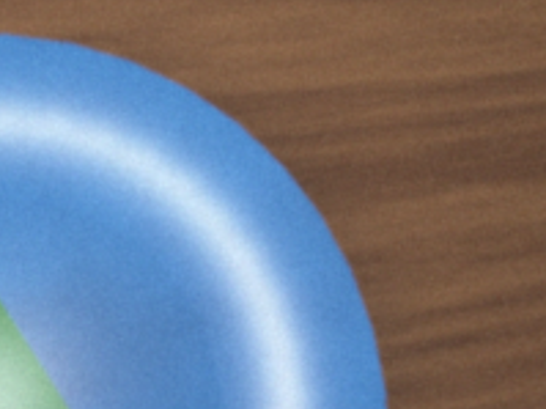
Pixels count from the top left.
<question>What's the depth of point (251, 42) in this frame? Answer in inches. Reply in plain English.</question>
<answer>The distance between the lens and point (251, 42) is 9.1 inches.</answer>
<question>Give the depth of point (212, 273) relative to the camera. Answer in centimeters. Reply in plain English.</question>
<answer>From where the picture was taken, point (212, 273) is about 19.4 centimeters away.</answer>
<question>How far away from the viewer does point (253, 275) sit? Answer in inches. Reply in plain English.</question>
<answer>Looking through the camera, point (253, 275) is about 7.7 inches away.</answer>
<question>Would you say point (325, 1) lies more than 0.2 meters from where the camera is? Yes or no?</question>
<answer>Yes</answer>
